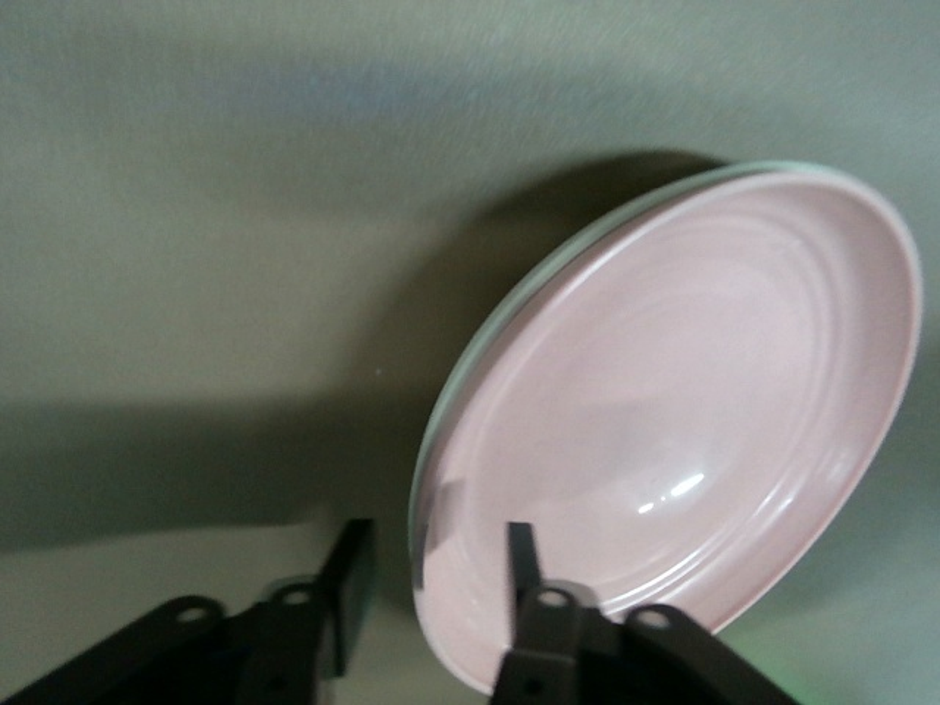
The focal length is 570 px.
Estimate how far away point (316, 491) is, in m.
0.176
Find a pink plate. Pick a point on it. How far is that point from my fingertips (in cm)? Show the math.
Where the fingertips would meet: at (438, 574), depth ≈ 16.4 cm
Pink plate: at (677, 400), depth ≈ 19.5 cm
Ahead = object depth - fingertip depth = 19.5 - 16.4 = 3.1 cm
Right of the fingertips ≈ 8.0 cm
Down from the fingertips ≈ -4.8 cm
Straight-line distance = √(ahead² + right² + down²) = √(3.1² + 8.0² + (-4.8)²) = 9.8 cm
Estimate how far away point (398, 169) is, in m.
0.141
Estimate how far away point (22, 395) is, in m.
0.134
